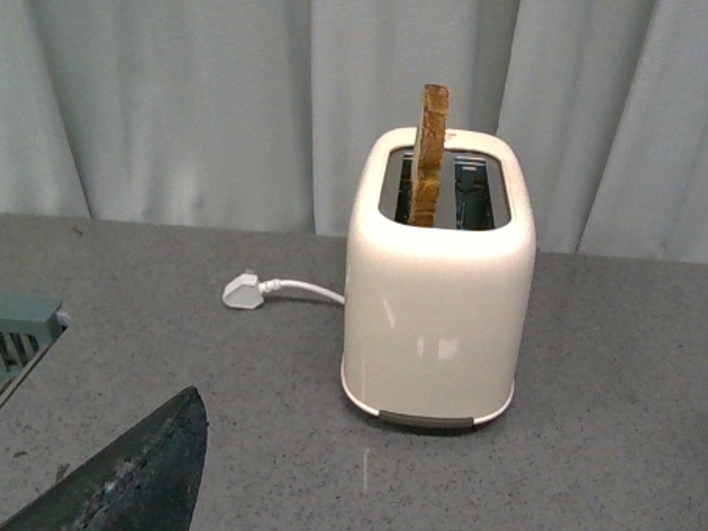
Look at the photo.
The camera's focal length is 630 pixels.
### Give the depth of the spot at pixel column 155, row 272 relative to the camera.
Maybe 67.8 centimeters.

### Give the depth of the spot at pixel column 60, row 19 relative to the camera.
Maybe 67.7 centimeters.

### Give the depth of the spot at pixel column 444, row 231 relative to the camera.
Maybe 40.3 centimeters.

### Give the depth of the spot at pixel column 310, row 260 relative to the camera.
Maybe 69.9 centimeters.

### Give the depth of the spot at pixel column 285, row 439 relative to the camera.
Maybe 47.0 centimeters.

